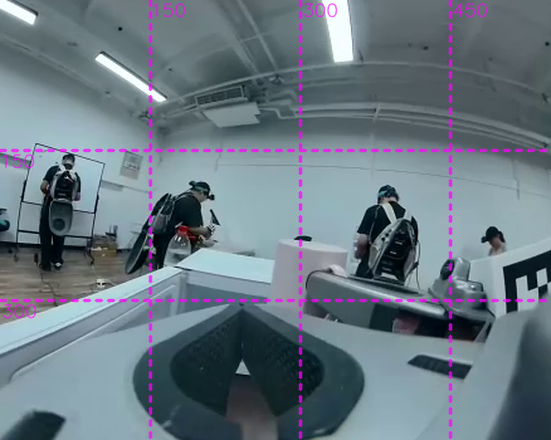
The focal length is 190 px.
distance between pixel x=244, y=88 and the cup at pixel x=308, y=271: 9 ft.
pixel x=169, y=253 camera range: 2 ft.
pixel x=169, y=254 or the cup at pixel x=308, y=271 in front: The cup at pixel x=308, y=271.
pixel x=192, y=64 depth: 7 ft.
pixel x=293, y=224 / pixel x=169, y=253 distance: 7 ft.
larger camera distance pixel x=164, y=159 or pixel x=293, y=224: Pixel x=164, y=159.
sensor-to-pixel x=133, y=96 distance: 8 ft.
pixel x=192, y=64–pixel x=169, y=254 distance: 10 ft.
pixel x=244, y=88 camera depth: 8 ft.
